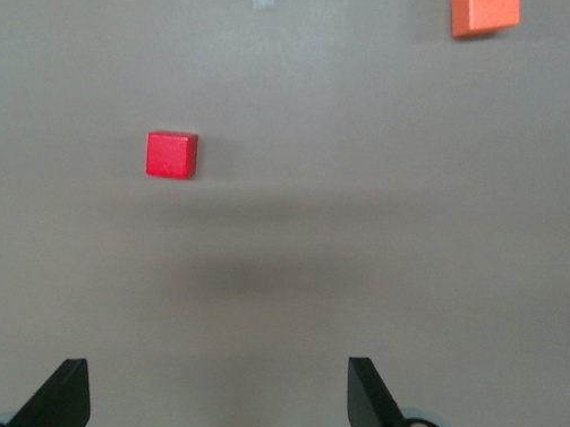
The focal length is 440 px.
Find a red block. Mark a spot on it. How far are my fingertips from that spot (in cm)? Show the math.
Where the fingertips would meet: pixel (219, 368), depth ≈ 16.4 cm
Red block: pixel (171, 151), depth ≈ 48.9 cm
Ahead = object depth − fingertip depth = 48.9 − 16.4 = 32.5 cm
Right of the fingertips ≈ -7.4 cm
Down from the fingertips ≈ -11.9 cm
Total distance = √(ahead² + right² + down²) = √(32.5² + (-7.4)² + (-11.9)²) = 35.4 cm
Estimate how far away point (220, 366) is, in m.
0.596
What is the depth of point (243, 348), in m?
0.588
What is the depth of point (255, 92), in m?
0.517
